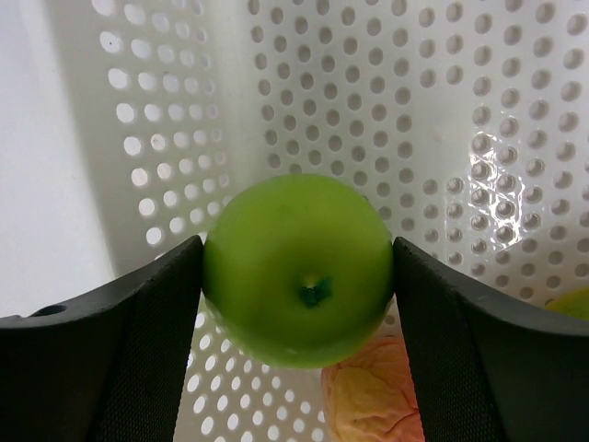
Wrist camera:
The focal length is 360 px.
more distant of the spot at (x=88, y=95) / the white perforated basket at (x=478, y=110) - The white perforated basket at (x=478, y=110)
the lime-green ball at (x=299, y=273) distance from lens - 0.114 m
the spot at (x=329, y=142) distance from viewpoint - 0.175 m
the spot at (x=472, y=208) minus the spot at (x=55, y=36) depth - 0.050 m
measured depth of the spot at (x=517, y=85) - 0.146 m
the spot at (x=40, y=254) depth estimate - 0.288 m
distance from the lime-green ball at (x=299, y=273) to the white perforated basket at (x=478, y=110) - 0.107 m
